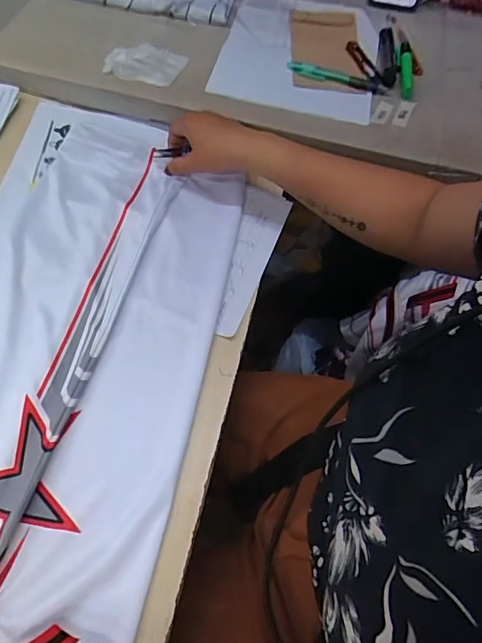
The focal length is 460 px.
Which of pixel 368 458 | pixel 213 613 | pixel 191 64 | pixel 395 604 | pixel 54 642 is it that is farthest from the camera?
pixel 191 64

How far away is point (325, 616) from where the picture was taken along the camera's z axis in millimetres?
268

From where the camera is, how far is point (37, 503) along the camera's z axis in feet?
1.287

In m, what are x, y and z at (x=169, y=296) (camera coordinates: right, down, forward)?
(-0.078, -0.027, 0.504)

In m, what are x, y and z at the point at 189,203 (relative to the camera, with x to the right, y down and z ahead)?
(-0.063, -0.143, 0.564)

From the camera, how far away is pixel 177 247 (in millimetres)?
532

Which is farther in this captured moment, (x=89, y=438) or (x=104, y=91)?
(x=104, y=91)

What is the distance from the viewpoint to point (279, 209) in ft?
1.948

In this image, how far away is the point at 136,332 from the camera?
47.4 cm

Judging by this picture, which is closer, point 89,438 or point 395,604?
point 395,604

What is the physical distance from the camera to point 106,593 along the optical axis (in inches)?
14.49

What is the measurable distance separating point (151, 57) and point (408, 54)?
14.10 inches

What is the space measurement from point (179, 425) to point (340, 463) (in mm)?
181

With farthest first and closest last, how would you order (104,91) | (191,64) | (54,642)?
1. (191,64)
2. (104,91)
3. (54,642)

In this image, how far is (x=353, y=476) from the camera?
0.972 ft

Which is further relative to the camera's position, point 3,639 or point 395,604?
point 3,639

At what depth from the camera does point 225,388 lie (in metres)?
0.469

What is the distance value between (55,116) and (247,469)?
1.683 ft

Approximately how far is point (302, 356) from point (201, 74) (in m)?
0.531

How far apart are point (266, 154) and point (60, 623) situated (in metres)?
0.470

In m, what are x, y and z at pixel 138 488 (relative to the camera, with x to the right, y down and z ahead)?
(-0.091, 0.148, 0.410)

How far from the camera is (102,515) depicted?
1.299 feet

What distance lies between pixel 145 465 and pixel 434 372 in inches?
10.46
